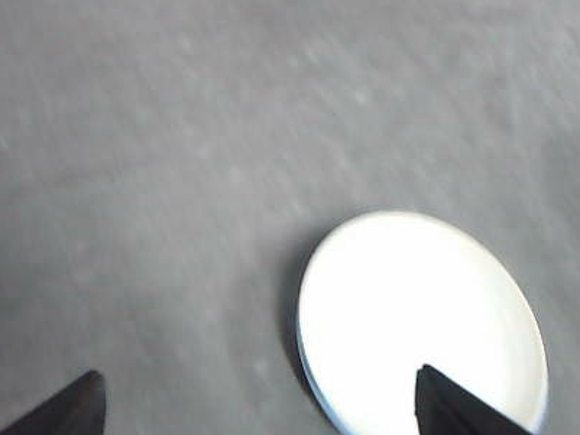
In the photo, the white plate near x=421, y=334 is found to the right of the gripper.
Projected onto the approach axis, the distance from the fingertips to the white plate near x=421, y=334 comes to 36.1 centimetres.
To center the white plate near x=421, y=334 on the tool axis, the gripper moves 12.7 centimetres right and 19.4 centimetres down.
